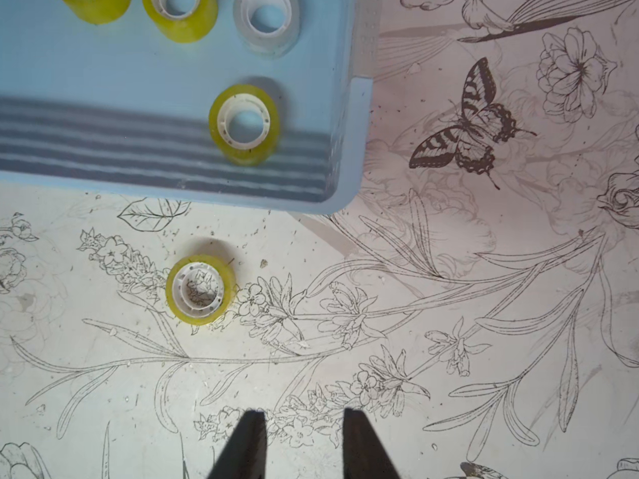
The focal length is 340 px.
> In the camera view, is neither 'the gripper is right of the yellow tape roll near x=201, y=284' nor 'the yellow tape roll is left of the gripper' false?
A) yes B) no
A)
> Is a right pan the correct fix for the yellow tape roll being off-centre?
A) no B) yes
A)
